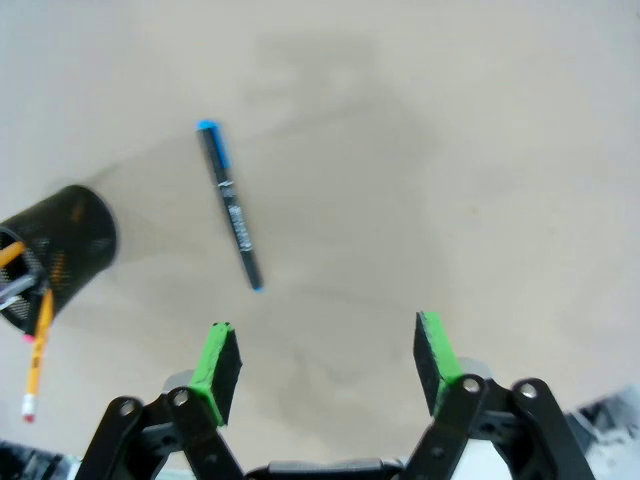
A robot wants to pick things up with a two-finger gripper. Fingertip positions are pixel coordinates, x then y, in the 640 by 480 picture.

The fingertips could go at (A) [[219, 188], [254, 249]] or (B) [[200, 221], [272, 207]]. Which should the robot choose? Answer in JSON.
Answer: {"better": "B", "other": "too_narrow"}

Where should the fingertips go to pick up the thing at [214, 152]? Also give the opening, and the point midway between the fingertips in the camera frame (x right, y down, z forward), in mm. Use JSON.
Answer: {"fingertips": [[213, 213], [254, 202]], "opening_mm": 32, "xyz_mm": [-63, -28, 256]}

